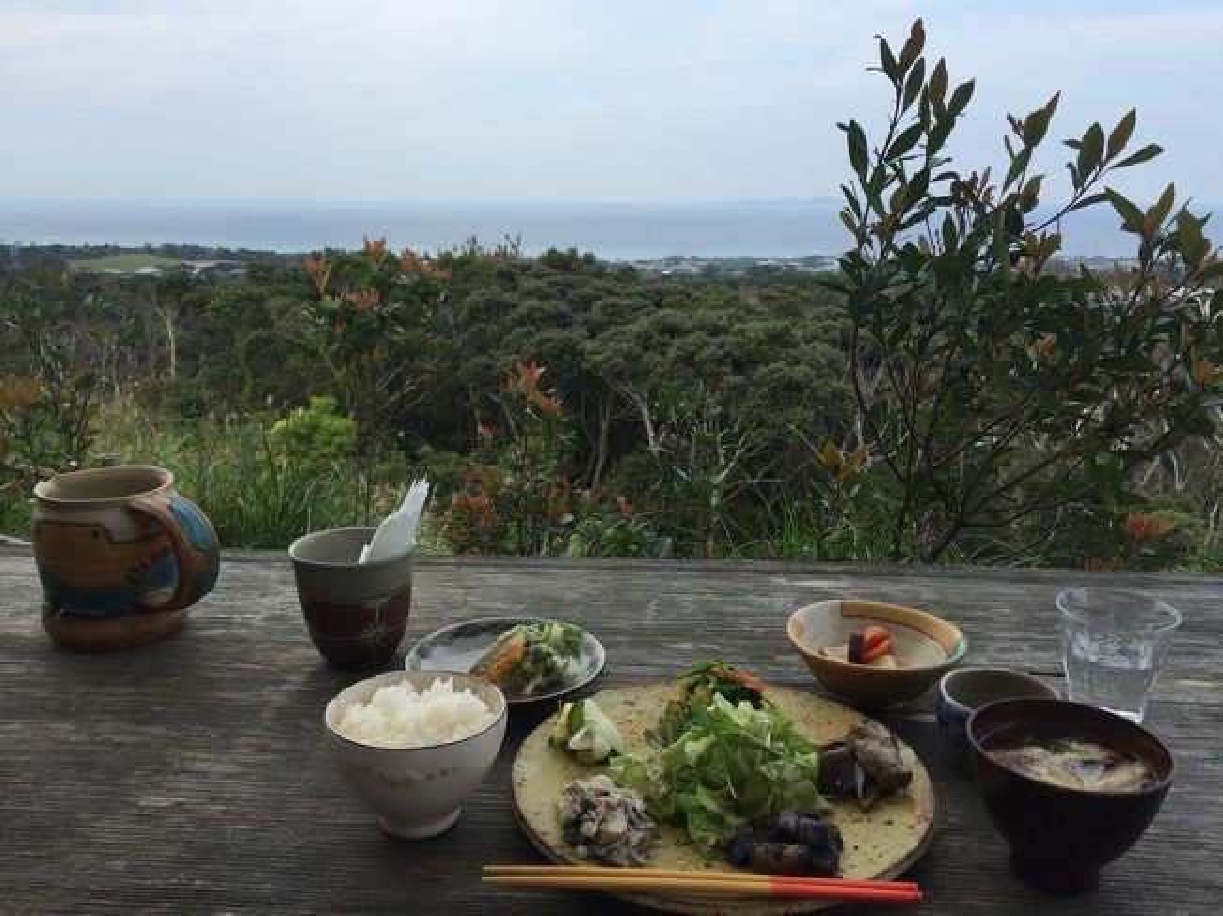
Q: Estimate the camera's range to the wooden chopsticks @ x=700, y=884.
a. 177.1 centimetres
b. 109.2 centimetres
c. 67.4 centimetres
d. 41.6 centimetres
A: c
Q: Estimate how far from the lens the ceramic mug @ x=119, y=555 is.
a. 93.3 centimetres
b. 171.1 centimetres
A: a
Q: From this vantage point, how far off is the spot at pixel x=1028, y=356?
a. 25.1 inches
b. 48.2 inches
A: b
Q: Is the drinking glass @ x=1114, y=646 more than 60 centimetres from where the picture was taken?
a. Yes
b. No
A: a
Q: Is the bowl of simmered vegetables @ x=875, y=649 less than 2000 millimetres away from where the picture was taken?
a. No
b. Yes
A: b
